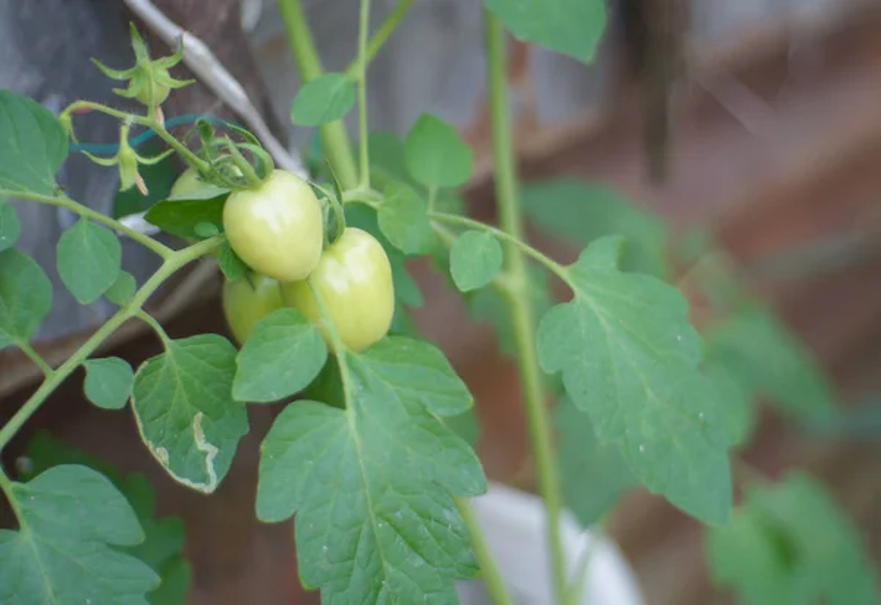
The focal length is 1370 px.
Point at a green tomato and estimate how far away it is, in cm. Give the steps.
Position in the image: (348, 291)
Edges: (344, 344), (356, 228)
Size in pixels = sqrt((356 - 344)^2 + (344 - 228)^2) = 117 px
Physical size: about 3.9 cm
Depth = focal length * physical size / size in pixels = 1370 * 3.9 / 117 = 45.7 cm
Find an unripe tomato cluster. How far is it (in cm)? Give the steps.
Position in the image: (300, 256)
Edges: (182, 176), (388, 329)
Size in pixels = sqrt((388 - 182)^2 + (329 - 176)^2) = 257 px
Physical size: about 8.4 cm
Depth = focal length * physical size / size in pixels = 1370 * 8.4 / 257 = 44.8 cm
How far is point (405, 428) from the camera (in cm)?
44.6
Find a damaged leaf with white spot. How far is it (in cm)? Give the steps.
Position in the image: (191, 410)
Edges: (185, 338), (197, 489)
Size in pixels = sqrt((197 - 185)^2 + (489 - 338)^2) = 151 px
Physical size: about 5.1 cm
Depth = focal length * physical size / size in pixels = 1370 * 5.1 / 151 = 46.3 cm
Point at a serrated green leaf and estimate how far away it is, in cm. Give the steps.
Position in the image: (640, 379)
Edges: (576, 262), (720, 520)
Size in pixels = sqrt((720 - 576)^2 + (520 - 262)^2) = 295 px
Physical size: about 10.8 cm
Depth = focal length * physical size / size in pixels = 1370 * 10.8 / 295 = 50.2 cm
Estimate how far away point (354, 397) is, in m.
0.449
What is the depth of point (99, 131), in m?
0.532
